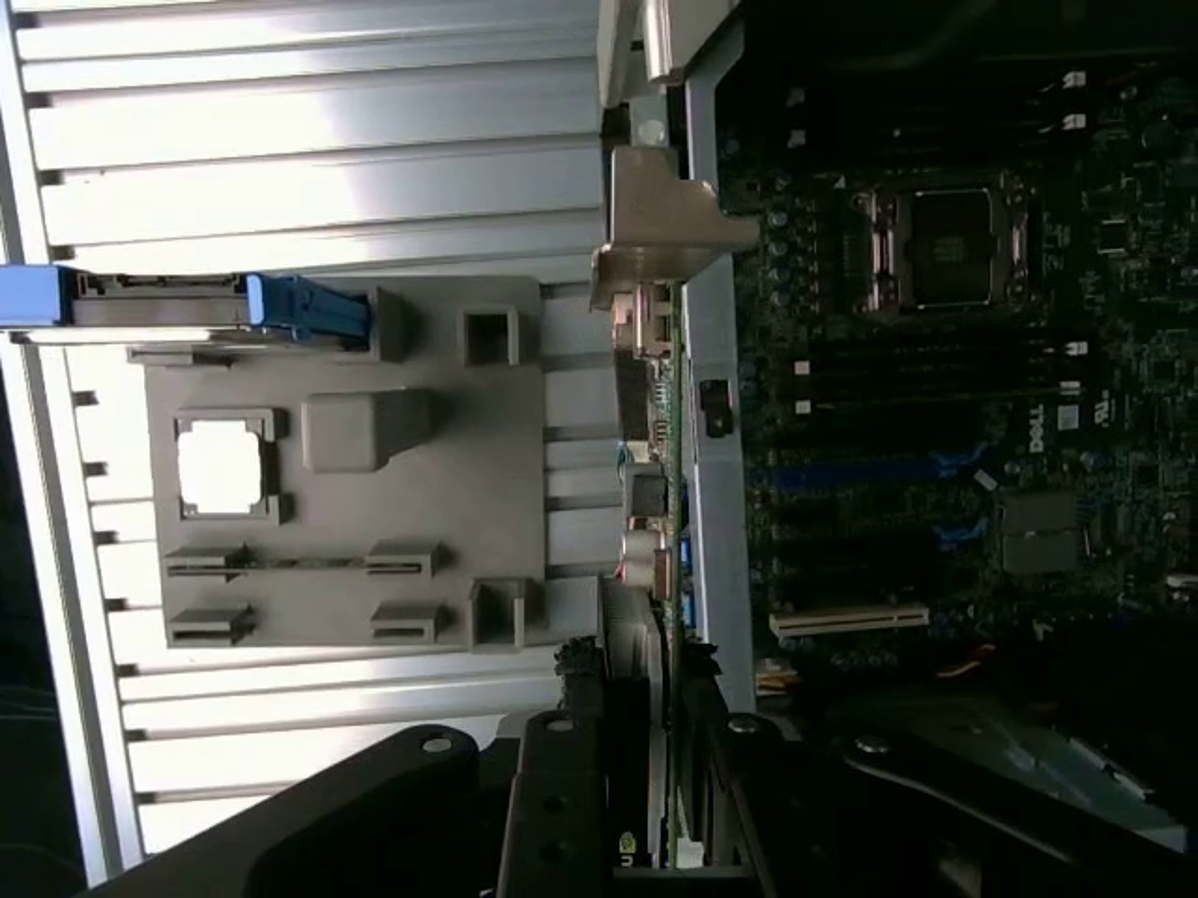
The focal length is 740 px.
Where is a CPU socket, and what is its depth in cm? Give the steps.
Pixel: (949, 234)
Edges: (872, 248), (1027, 237)
Size in the image = √((1027 - 872)² + (248 - 237)²) = 155 px
Real size ≈ 8.4 cm
Distance = focal length · real size / size in the image = 740 · 8.4 / 155 = 40.1 cm
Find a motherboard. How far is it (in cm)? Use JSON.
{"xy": [966, 289], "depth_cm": 39.0}
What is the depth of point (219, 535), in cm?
40.9
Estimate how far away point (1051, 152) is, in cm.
38.6
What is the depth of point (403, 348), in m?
0.404
